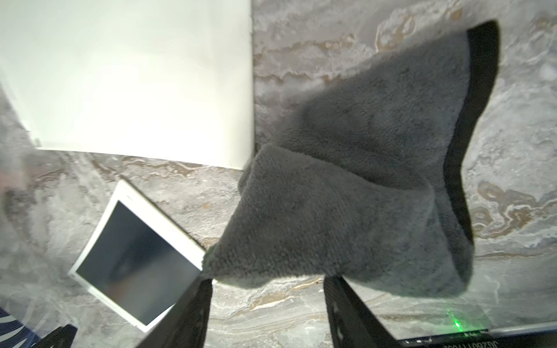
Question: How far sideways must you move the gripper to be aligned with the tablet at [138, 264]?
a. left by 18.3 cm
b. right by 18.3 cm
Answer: a.

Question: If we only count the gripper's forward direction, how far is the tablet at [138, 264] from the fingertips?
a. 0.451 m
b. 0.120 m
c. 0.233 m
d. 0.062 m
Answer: b.

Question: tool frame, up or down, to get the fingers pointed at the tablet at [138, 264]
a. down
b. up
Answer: a.

